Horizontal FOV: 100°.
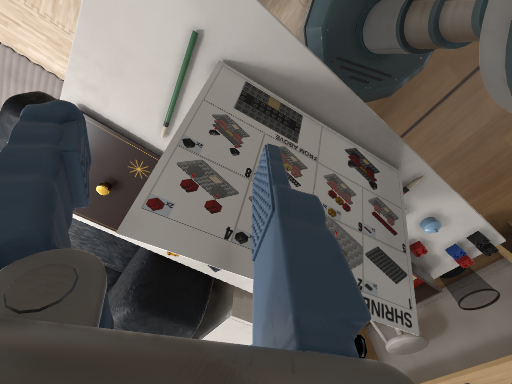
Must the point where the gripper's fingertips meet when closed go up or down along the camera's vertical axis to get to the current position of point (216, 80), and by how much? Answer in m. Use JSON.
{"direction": "up", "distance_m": 0.152}

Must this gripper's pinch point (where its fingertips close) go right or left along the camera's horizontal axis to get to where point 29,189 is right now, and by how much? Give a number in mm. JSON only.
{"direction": "left", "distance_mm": 60}

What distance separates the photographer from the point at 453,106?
110.6cm

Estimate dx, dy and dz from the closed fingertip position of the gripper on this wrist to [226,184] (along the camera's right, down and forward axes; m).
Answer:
(-0.038, 0.009, 0.127)

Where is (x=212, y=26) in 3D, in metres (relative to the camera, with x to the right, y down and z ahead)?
(-0.066, -0.253, 0.330)

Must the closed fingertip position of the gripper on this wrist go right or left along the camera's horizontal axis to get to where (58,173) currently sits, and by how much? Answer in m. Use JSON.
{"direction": "left", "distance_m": 0.065}

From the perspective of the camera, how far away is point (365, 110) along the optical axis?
39.7 centimetres

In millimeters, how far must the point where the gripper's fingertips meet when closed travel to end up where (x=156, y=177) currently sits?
144

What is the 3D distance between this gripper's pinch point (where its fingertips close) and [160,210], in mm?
135

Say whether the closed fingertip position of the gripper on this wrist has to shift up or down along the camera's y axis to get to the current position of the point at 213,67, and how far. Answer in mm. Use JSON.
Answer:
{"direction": "up", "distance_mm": 189}

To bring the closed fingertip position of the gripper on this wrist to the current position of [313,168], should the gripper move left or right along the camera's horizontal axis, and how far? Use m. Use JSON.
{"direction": "right", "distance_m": 0.092}

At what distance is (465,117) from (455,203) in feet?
3.22

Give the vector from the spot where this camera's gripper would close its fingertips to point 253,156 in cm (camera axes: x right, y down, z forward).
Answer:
(-0.4, -3.2, 16.1)

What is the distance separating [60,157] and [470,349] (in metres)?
2.60

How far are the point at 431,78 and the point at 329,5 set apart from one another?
2.199 ft

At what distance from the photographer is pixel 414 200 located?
1.664ft

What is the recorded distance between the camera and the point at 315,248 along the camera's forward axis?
64 millimetres

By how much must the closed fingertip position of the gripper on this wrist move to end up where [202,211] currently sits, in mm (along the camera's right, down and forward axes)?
(-61, 40, 101)

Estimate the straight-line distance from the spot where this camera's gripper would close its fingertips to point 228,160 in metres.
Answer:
0.15

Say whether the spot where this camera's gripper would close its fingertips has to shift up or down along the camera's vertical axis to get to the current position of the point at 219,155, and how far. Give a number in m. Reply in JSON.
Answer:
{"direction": "up", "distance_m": 0.030}
